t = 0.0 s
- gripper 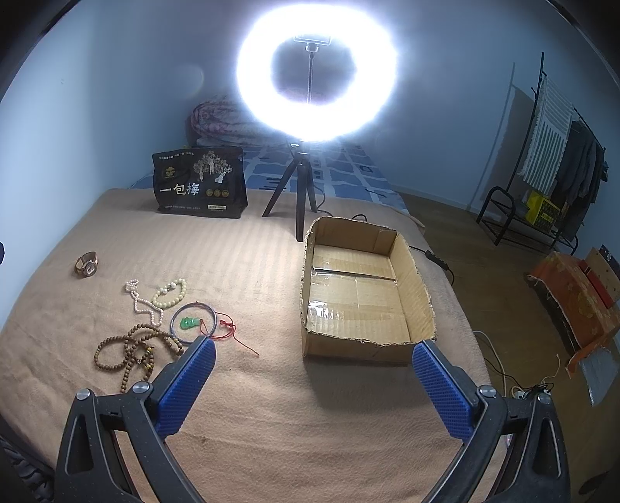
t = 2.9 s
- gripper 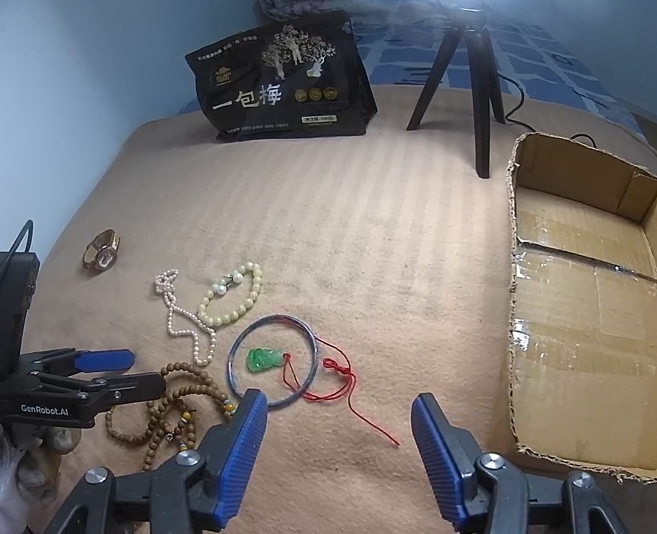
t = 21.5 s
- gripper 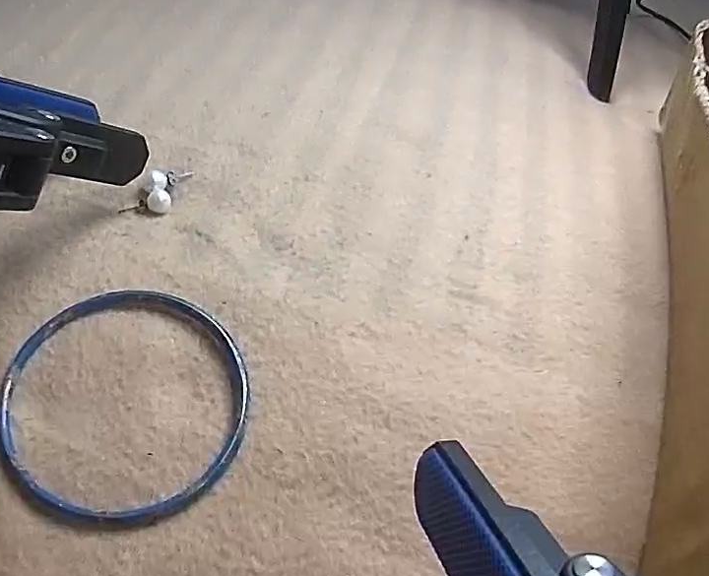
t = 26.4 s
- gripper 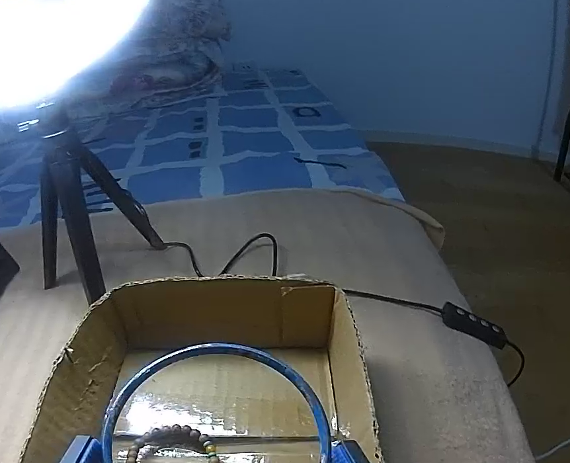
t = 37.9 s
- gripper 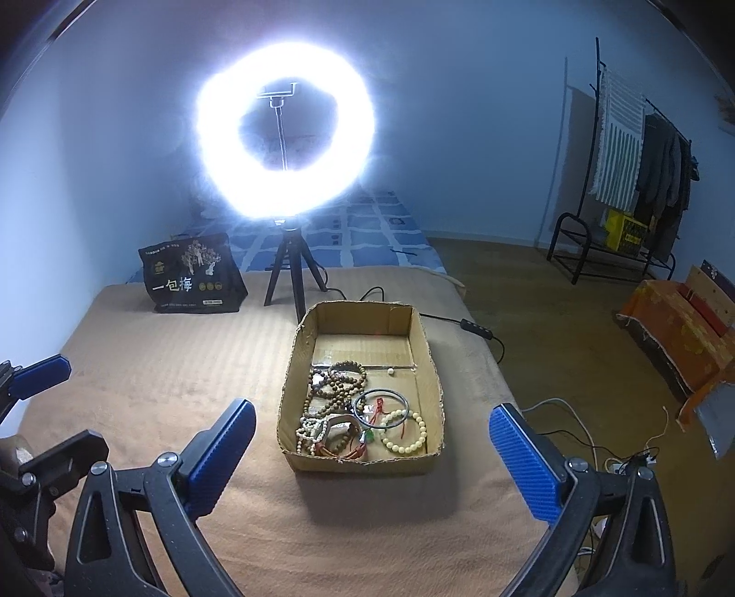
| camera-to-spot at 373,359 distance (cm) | 43.2 |
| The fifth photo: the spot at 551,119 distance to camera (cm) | 125.9 |
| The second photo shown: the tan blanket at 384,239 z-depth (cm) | 27.1 |
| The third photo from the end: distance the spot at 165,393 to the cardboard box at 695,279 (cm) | 16.9 |
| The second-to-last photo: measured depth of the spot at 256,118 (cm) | 86.5 |
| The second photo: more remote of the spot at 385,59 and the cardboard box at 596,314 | spot at 385,59 |
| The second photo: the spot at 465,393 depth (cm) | 18.1 |
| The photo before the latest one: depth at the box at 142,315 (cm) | 27.6 |
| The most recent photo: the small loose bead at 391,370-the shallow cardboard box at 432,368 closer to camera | shallow cardboard box |
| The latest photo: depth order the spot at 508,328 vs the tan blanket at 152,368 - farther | spot at 508,328 |
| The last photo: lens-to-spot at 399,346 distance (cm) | 45.7 |
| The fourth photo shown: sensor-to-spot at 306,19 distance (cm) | 140.1 |
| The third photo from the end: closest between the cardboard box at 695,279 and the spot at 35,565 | spot at 35,565 |
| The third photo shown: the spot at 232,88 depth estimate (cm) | 24.3 |
